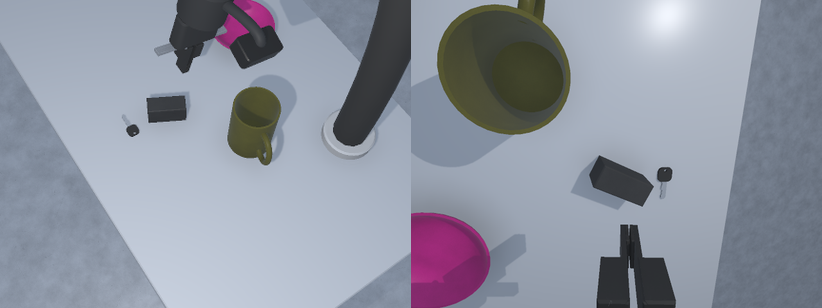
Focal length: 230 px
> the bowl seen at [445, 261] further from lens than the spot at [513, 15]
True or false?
True.
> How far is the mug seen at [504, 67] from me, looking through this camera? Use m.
Around 0.231 metres.
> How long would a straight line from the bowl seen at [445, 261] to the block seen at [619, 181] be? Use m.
Around 0.226 metres.
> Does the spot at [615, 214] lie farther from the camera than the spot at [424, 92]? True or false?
True.
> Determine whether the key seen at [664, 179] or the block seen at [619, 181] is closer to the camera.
The block.
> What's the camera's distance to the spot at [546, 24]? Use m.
Around 0.232 metres.
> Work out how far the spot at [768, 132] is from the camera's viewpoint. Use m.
Around 1.166 metres.
